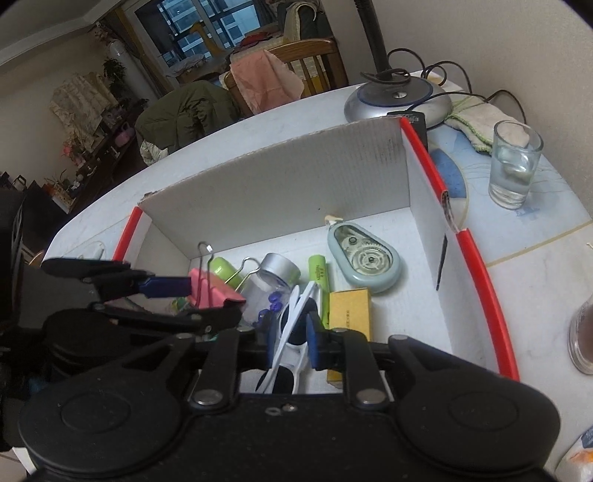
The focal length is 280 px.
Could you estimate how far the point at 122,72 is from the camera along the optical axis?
320.1cm

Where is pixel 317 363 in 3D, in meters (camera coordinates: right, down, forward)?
(0.009, 0.040, 0.094)

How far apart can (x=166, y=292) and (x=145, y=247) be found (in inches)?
3.33

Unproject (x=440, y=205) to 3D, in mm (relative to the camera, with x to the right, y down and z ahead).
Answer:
(88, -28, 145)

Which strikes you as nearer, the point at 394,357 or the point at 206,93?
the point at 394,357

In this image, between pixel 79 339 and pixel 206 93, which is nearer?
pixel 79 339

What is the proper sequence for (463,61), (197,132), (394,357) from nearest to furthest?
(394,357)
(463,61)
(197,132)

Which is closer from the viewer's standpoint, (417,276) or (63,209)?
(417,276)

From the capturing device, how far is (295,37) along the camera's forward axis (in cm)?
157.1

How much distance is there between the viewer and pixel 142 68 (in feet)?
11.461

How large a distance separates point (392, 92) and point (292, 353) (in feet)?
1.313

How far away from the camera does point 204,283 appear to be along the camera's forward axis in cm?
22.3

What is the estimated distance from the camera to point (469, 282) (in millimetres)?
120

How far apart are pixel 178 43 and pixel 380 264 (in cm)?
524.6

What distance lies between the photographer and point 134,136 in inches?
133.46

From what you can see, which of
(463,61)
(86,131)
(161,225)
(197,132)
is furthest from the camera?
(86,131)

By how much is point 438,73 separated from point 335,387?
1.798 feet

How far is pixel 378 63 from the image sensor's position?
14.63 inches

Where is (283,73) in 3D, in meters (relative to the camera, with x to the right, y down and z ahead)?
(-0.032, -0.702, 0.919)

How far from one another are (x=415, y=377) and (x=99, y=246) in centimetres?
63.4

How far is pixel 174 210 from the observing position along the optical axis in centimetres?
27.6

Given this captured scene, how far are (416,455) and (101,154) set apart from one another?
3.985m

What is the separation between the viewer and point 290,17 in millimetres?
1551
